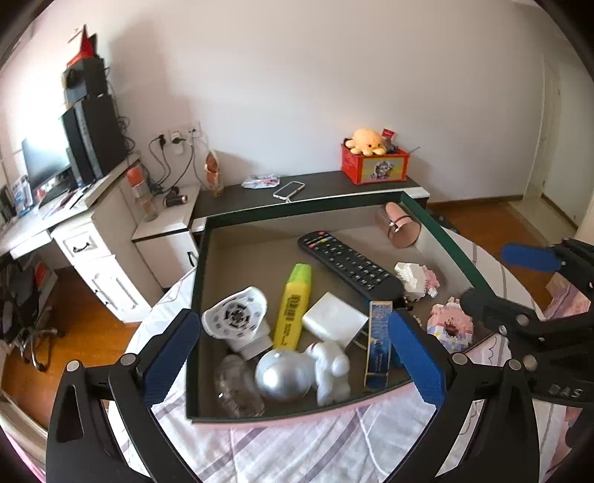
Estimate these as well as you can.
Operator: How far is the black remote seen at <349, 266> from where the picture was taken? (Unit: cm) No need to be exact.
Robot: 24cm
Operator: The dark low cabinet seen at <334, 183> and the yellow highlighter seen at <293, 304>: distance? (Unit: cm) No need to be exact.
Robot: 100cm
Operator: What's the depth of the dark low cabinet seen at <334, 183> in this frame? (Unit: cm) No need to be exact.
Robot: 112cm
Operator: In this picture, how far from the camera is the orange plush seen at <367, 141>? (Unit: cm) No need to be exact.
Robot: 98cm
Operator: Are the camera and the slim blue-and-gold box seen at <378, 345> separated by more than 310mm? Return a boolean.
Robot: False
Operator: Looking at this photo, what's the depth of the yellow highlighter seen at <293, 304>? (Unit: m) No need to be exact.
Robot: 0.22m
